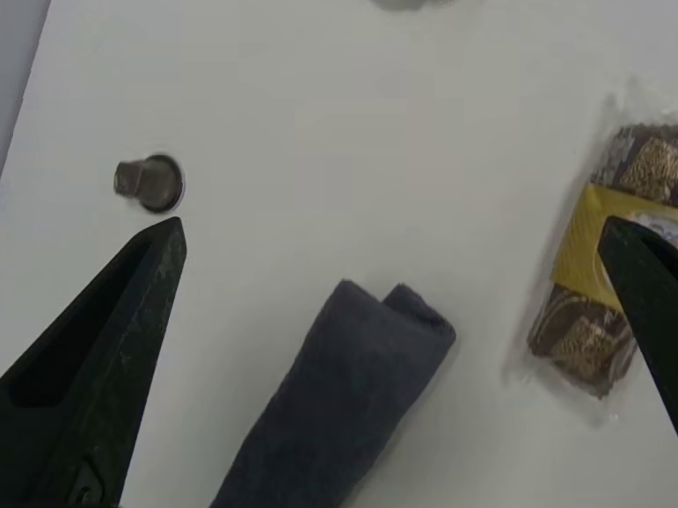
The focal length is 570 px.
### What is the distance between the camera and the spot at [563, 44]? Answer in m.
About 0.247 metres.

### Please report the distance between the lens and the dark knob at [151, 183]. Answer in m.
About 0.324 metres.

### From the camera's viewpoint, is the spot at [77, 102] closer in than the spot at [287, 40]? Answer yes or no.
No.

### camera to the spot at [228, 247] distance pls
Answer in m.
About 0.326 metres.

### How far is the spot at [382, 456] from where the picture was taken? Answer in m.
About 0.289 metres.

### I want to know how far the spot at [125, 163] is from the camera. Answer in m.
About 0.325 metres.

### What distance is the spot at [577, 438] from the camera at? Answer in m.
About 0.250 metres.

